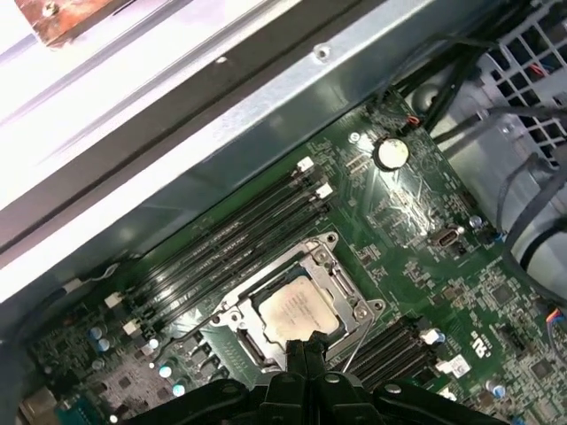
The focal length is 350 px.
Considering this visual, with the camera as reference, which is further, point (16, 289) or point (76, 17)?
point (76, 17)

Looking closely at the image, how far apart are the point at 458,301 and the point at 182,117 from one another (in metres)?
0.228

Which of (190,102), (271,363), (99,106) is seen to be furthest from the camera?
(99,106)

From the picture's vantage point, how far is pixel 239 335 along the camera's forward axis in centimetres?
23.2

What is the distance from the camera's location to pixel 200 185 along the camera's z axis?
0.166 meters

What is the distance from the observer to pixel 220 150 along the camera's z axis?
90 millimetres

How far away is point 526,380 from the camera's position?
0.789 feet

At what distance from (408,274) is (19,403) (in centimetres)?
25.5

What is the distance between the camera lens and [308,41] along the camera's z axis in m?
0.087

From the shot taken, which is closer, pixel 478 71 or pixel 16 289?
pixel 16 289

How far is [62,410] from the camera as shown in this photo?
0.742 ft

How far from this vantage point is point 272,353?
23.0cm

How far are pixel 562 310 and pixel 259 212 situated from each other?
0.214 meters

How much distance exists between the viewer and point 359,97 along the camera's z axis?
226 millimetres

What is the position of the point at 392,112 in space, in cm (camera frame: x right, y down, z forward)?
(7.6, -7.2, 24.0)

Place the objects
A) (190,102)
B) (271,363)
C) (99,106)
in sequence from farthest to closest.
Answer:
(99,106), (271,363), (190,102)

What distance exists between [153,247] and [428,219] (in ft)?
0.613

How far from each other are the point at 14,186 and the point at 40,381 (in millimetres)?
137

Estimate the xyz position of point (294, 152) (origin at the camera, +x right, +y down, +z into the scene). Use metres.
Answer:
(0.008, -0.044, 0.237)

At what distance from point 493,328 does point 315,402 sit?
0.191m

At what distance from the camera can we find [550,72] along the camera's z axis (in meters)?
0.207

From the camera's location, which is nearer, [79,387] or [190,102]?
[190,102]

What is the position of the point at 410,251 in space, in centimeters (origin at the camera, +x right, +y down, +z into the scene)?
(8.8, 2.3, 24.0)
